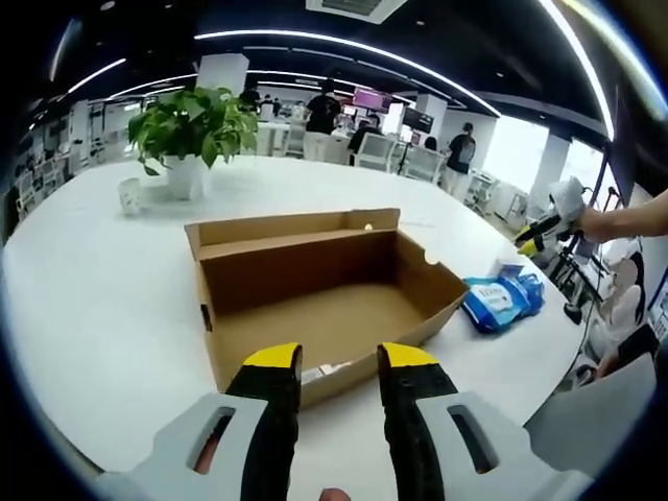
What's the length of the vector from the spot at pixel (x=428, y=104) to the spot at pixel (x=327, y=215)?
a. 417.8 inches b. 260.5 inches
b

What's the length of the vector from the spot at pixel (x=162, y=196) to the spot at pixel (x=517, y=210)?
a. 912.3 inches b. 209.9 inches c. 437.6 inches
b

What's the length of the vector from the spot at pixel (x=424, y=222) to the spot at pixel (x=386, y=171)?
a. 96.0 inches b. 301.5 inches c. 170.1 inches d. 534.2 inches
a

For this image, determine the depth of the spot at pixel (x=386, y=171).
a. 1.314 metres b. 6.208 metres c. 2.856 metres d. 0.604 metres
c

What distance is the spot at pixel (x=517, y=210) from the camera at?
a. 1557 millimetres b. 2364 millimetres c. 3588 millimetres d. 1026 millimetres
c

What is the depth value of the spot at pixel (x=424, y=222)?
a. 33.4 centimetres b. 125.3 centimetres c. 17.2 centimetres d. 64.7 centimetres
d

